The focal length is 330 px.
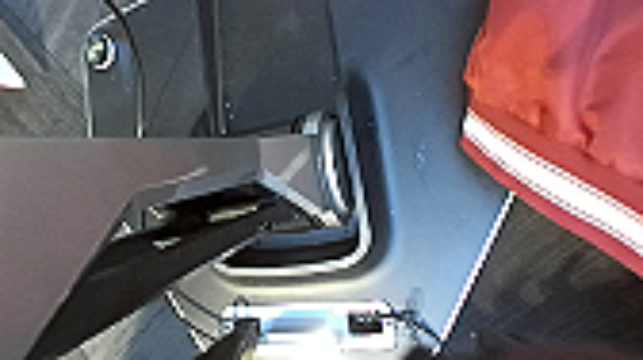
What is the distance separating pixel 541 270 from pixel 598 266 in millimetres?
83

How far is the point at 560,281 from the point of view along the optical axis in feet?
1.854

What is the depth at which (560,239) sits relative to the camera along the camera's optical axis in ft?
1.821

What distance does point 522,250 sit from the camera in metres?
0.578

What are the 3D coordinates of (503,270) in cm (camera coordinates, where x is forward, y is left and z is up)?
(59.1, -33.9, -15.5)

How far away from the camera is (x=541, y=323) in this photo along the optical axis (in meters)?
0.583

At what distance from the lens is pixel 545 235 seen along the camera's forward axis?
563 millimetres

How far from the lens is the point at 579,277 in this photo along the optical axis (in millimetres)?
556

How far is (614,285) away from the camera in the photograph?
0.541 meters

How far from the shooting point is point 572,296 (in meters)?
0.564

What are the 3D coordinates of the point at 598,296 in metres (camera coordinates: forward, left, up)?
(0.551, -0.477, -0.189)

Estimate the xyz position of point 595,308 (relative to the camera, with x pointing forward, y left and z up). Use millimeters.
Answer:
(555, -474, -210)

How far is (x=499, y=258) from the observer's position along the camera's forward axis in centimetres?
59.2
